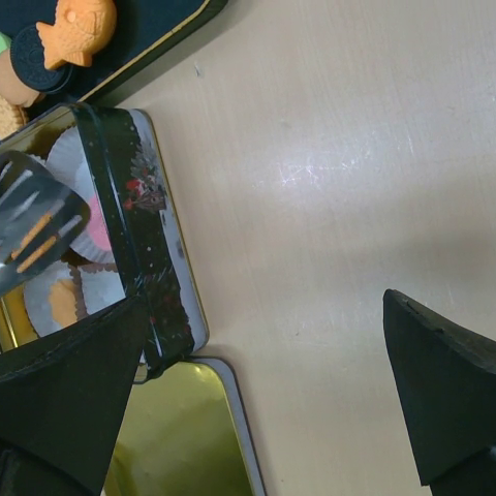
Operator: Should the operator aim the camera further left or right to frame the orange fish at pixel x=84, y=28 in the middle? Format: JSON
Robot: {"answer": "left"}
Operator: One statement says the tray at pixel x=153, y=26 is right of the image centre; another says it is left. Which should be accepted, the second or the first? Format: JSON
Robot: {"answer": "the second"}
